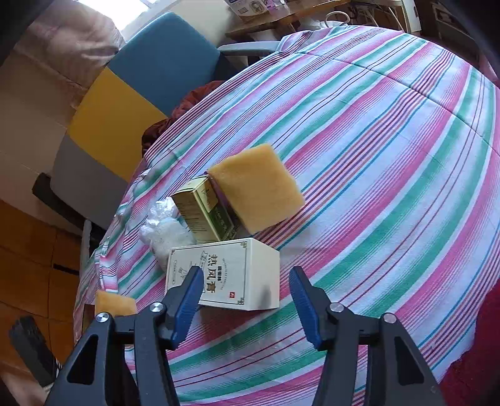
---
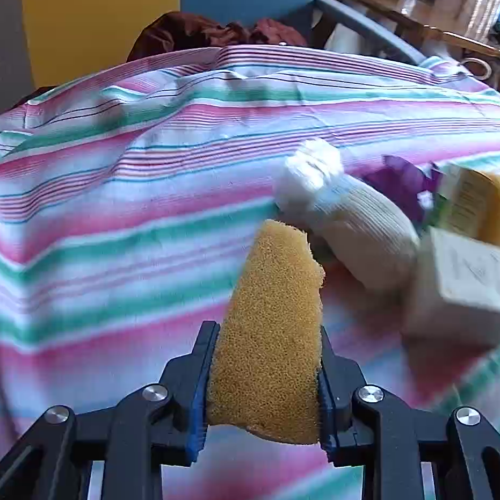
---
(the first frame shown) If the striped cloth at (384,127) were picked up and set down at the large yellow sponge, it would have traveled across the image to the left.
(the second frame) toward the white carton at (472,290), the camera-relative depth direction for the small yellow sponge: farther
